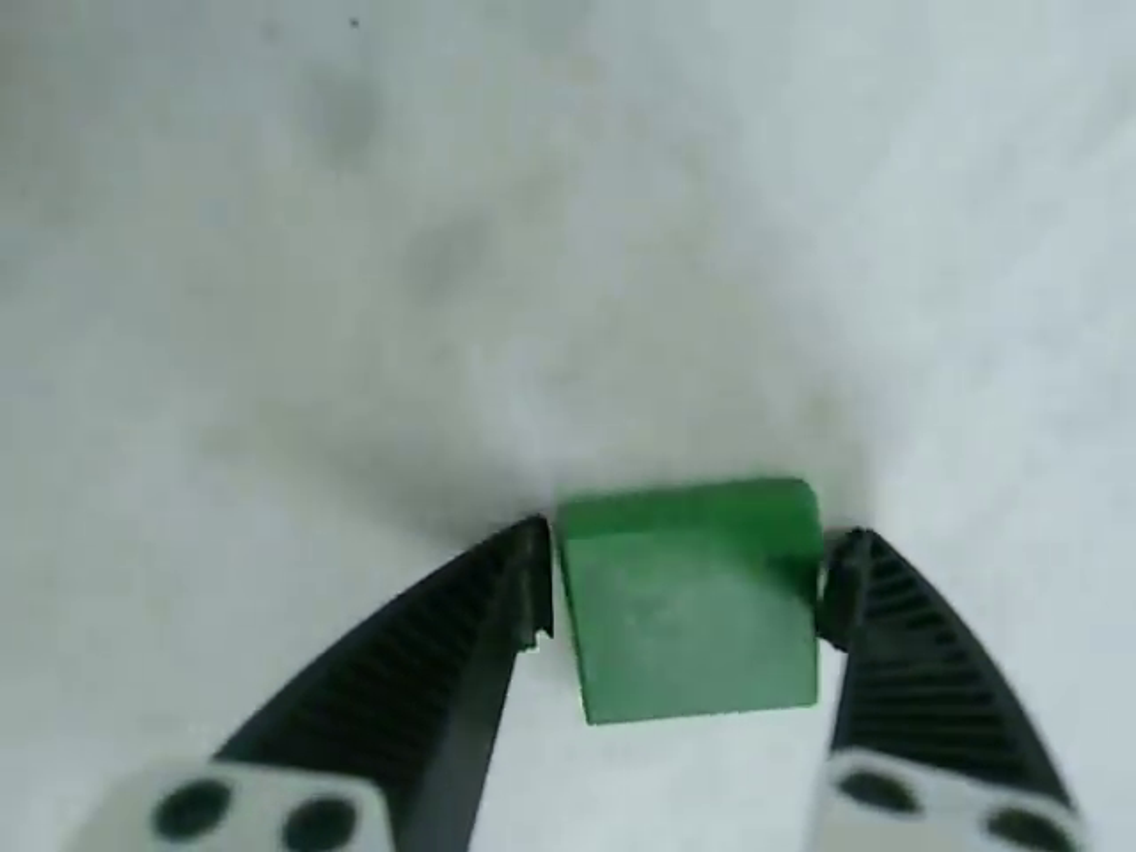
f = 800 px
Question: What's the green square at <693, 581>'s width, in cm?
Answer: I'd estimate 3.6 centimetres.

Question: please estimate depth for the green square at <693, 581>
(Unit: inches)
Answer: Around 4.6 inches.

